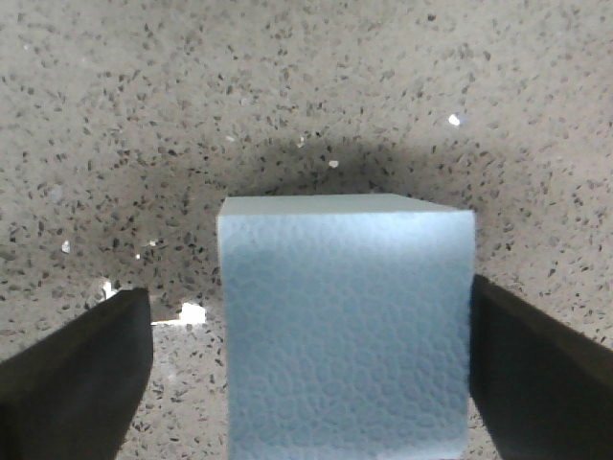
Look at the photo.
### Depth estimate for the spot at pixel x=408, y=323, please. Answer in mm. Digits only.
110

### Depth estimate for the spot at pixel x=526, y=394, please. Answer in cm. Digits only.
8.5

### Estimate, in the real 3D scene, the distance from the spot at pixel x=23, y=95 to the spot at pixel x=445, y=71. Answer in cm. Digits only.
14.2

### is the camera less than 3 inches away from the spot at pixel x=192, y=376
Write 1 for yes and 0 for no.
0

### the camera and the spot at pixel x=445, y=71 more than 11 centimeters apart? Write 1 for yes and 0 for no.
1

